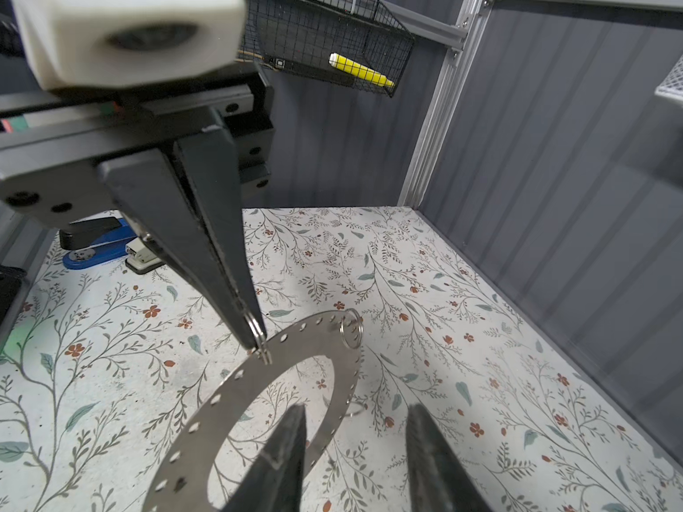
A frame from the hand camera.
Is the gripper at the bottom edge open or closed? Open.
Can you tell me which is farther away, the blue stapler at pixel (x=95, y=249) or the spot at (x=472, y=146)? the spot at (x=472, y=146)
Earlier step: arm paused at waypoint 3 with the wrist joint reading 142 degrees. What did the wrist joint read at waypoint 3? The wrist joint read 142 degrees.
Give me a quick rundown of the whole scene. A white surface with a floral vine pattern fills most of the view, with grey ribbed panels behind it. A curved metal piece with small holes along its edge is up front near another gripper's dark fingers, and a blue and black stapler sits at the left. A black wire basket at the top has a yellow marker-like item in it.
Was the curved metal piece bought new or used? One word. Unknown; can't tell from a photo.
